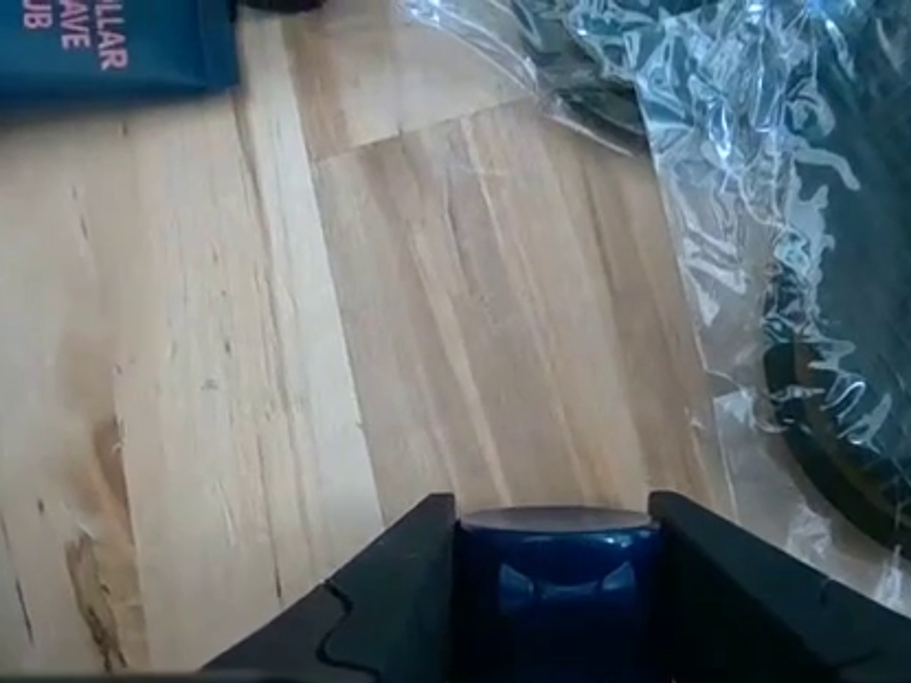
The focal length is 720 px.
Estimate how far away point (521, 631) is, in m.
0.083
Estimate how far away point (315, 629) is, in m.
0.064
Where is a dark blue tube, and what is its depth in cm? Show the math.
Location: (560, 679)
Endpoints: (453, 648), (657, 648)
Size in the image = 657 − 453 = 204 px
True size ≈ 2.5 cm
Distance = focal length × true size ÷ size in the image = 720 × 2.5 ÷ 204 = 8.8 cm
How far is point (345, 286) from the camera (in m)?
0.125
